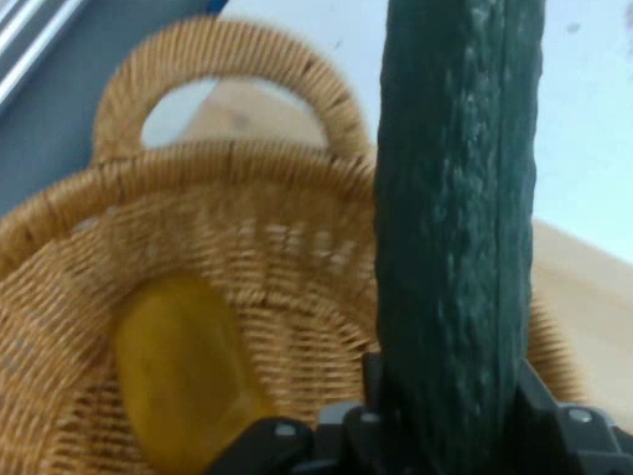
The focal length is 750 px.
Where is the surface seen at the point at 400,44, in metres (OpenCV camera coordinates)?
(0.016, -0.037, 0.143)

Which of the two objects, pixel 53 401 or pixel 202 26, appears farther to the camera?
pixel 53 401

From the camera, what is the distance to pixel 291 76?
28.8 centimetres

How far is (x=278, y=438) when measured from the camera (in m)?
0.129

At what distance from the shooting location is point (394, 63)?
14.6 centimetres

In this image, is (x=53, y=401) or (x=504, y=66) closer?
(x=504, y=66)

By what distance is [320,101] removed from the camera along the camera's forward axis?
0.291m

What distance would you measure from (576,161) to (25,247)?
10.51 inches

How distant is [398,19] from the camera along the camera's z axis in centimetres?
14.5

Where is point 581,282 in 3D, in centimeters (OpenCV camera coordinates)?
(12.7, 2.2, 36.1)

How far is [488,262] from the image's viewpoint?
141 mm

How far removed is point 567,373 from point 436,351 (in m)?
0.144

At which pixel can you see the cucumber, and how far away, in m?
(458, 221), 0.139 m

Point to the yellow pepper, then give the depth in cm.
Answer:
[177,371], 28.4 cm

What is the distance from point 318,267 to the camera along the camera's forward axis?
33.8 centimetres

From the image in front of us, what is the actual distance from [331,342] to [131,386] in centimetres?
9.4

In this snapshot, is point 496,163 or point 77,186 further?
point 77,186

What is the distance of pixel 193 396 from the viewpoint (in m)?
0.280

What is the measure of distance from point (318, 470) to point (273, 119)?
282 mm
